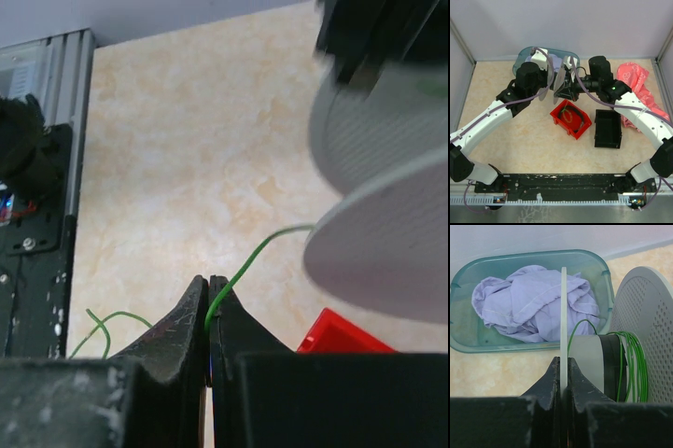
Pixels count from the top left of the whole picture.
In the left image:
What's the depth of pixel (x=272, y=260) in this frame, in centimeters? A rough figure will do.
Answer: ~44 centimeters
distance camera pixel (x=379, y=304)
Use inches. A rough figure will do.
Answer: ~8 inches
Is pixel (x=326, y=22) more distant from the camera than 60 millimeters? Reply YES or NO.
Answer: YES
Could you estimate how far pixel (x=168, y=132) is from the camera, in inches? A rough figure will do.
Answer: ~22 inches
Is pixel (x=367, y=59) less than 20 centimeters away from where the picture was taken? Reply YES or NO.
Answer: YES
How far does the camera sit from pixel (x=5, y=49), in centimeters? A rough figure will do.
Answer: ~69 centimeters
